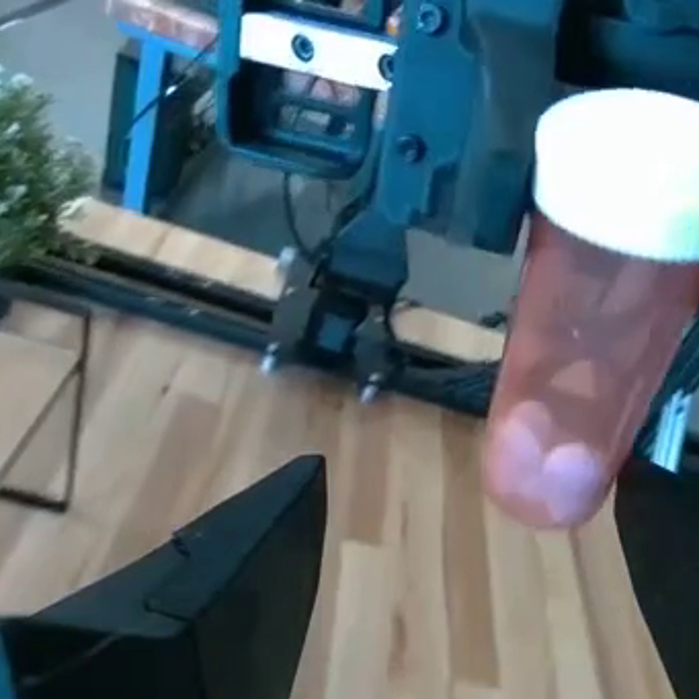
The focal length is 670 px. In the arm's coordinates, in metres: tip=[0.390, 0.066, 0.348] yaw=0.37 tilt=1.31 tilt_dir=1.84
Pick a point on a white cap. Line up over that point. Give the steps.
White cap: at (654, 171)
Spot straight below the gripper: (485, 490)
Error right in the image ≈ 0.001 m
Error up in the image ≈ 0.006 m
Image right, in the arm's axes = (cos(yaw), sin(yaw)) = (cos(0.37), sin(0.37)) = (0.932, 0.362)
Image up, in the arm's axes = (-sin(yaw), cos(yaw)) = (-0.362, 0.932)
Move = error right × image right + error up × image up = 0.001 × (0.932, 0.362) + 0.006 × (-0.362, 0.932) = (-0.001, 0.006) m
Target = tip + move = (0.390, 0.066) + (-0.001, 0.006) = (0.389, 0.072) m
Length of the move = √((-0.001)² + 0.006²) = 0.006 m
Lined up to begin with (within 0.02 m)? 0.006 < 0.02, so yes
